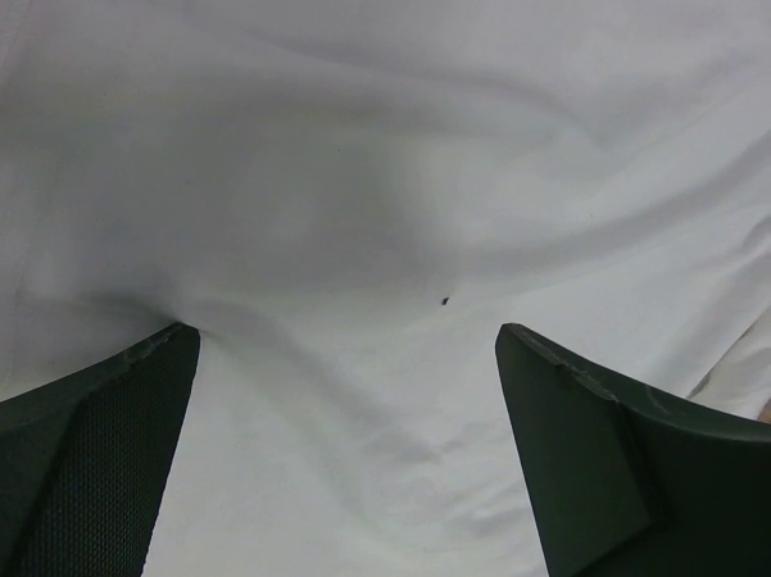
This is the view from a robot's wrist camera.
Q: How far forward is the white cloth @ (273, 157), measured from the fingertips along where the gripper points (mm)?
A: ~32 mm
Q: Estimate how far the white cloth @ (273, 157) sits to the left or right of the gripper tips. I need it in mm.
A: 21 mm left
